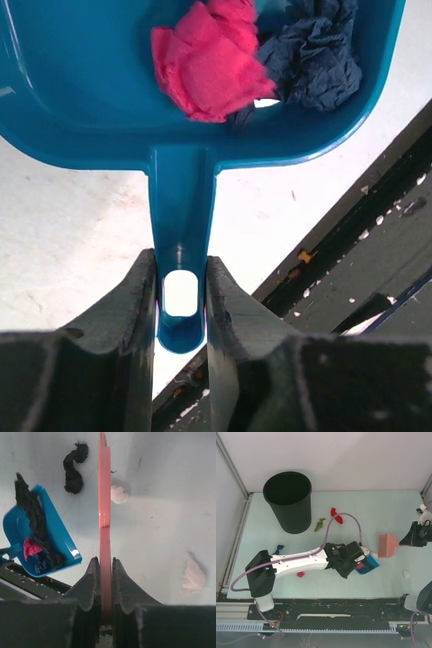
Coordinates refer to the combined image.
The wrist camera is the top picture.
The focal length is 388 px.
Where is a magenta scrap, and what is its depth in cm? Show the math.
Location: (212, 59)
Edges: (156, 76), (256, 50)
Span in pixels = sqrt((256 - 156)**2 + (76 - 50)**2) = 103 px
Physical span ~ 3.0 cm
Depth = focal length * physical span / span in pixels = 388 * 3.0 / 103 = 11.3 cm
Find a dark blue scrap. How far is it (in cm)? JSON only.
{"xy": [315, 50], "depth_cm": 10.8}
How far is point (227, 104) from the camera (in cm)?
11.1
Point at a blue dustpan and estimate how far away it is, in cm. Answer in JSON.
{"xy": [77, 81], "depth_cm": 12.1}
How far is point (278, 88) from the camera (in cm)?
11.9
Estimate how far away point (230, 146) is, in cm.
12.0
